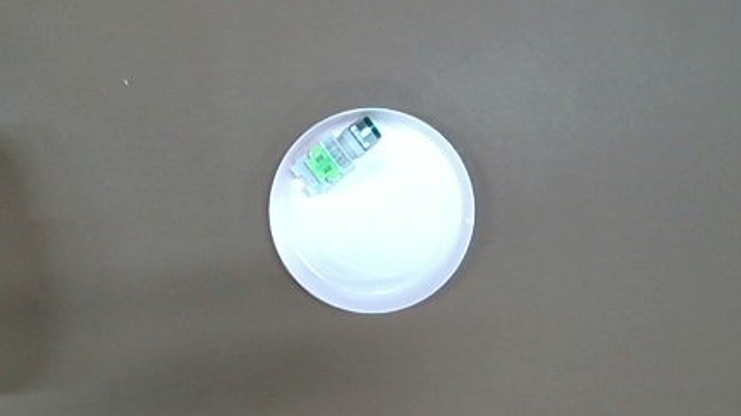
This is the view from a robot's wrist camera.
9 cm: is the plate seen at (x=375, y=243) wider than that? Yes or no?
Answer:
yes
